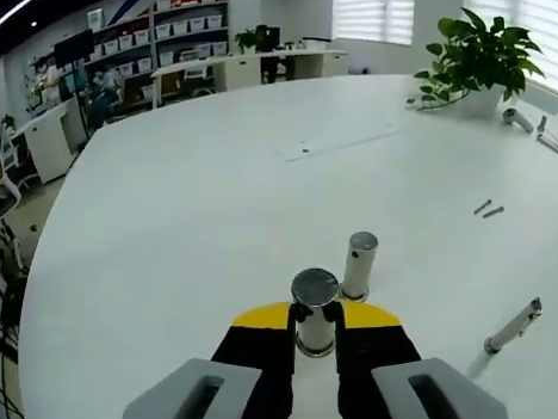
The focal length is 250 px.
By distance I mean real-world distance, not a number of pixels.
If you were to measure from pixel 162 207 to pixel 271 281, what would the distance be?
0.614ft

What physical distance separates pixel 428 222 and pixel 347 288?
143mm

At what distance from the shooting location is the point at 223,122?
556mm

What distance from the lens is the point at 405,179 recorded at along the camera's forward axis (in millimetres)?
325

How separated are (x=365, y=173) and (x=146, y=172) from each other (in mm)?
360

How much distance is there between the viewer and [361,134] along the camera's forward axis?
1.497 ft

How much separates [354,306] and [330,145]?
14.25 inches

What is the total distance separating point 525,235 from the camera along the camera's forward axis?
0.21 m

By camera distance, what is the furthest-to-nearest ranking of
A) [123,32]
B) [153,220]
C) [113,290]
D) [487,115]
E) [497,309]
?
[123,32]
[487,115]
[153,220]
[113,290]
[497,309]

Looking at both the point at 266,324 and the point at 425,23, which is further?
the point at 425,23

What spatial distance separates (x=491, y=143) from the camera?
42.2 cm

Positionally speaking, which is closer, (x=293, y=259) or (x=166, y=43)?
(x=293, y=259)

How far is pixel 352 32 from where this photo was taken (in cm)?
297.0

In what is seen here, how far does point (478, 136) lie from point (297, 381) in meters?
0.64

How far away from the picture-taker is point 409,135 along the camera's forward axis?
1.484ft

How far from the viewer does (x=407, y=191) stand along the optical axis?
0.999 feet

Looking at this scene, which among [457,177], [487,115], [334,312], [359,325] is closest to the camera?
[359,325]

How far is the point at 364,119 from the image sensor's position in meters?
0.52

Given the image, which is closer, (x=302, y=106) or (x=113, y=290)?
(x=113, y=290)

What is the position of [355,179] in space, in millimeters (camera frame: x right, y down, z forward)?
(105, -41, 334)

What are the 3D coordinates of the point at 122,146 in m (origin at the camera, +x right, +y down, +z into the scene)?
(-0.383, -0.142, 0.511)

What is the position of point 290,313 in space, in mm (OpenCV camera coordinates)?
(4, 42, 97)

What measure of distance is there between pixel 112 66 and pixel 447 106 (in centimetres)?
506.8
